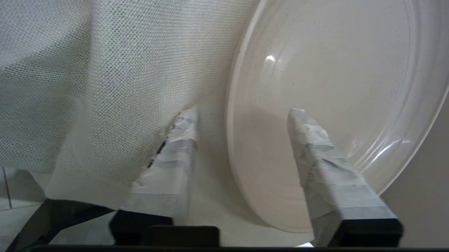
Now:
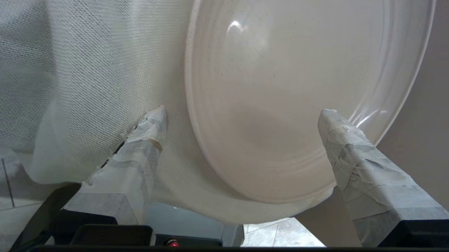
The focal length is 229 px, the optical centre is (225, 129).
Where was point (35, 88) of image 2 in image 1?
[57, 111]
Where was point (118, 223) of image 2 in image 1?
on the gripper
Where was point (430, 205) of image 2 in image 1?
on the gripper
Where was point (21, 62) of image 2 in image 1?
[46, 86]
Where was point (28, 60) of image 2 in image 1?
[54, 85]
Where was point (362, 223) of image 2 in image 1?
on the gripper
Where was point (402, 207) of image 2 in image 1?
on the gripper
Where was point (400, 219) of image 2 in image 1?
on the gripper
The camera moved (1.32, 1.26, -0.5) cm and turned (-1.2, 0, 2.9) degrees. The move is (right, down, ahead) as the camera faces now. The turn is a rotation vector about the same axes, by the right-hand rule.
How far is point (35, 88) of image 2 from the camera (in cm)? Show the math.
Same point in image 1: (57, 111)
Lens distortion: small
Corrected for the turn = (57, 111) rotated by (1.2, 0, -2.9) degrees = (56, 115)
Parallax in y = 115 - 88 = 27 px
Pixels from centre = 115 - 129 = -14 px
Depth = (focal length * move down - pixels from centre * move ahead) / parallax = (229 * 1.26 - (-14) * (-0.5)) / 27 = (288.54 - 7) / 27 = 281.54 / 27 = 10.4 cm
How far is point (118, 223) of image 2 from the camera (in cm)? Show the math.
Same point in image 1: it moves with the camera, so can't triangulate
Depth ≈ 6.9 cm
